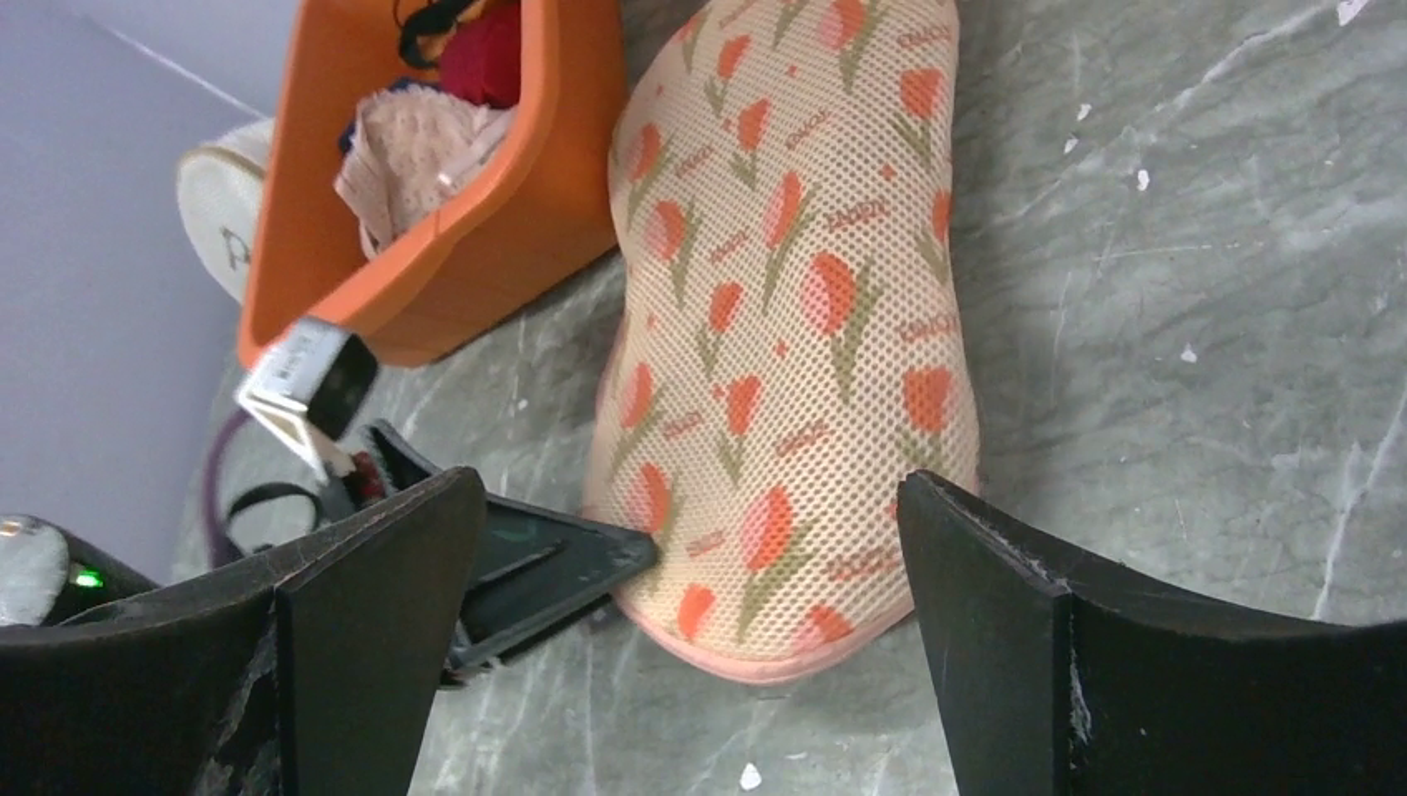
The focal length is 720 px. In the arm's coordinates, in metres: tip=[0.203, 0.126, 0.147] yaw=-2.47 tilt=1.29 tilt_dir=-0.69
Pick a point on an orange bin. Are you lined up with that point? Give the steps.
Orange bin: at (520, 231)
Going straight down, the gripper lands at: (878, 541)
Error right in the picture ≈ -0.177 m
Error up in the picture ≈ 0.170 m
Picture right, in the arm's axes = (cos(yaw), sin(yaw)) = (cos(-2.47), sin(-2.47)) = (-0.783, -0.622)
Picture up, in the arm's axes = (-sin(yaw), cos(yaw)) = (0.622, -0.783)
Move = error right × picture right + error up × picture up = -0.177 × (-0.783, -0.622) + 0.170 × (0.622, -0.783) = (0.244, -0.023) m
Target = tip + move = (0.203, 0.126) + (0.244, -0.023) = (0.447, 0.103) m
Distance to move = √(0.244² + (-0.023)²) = 0.245 m
Lined up (within 0.02 m)? 0.245 ≥ 0.02, so no
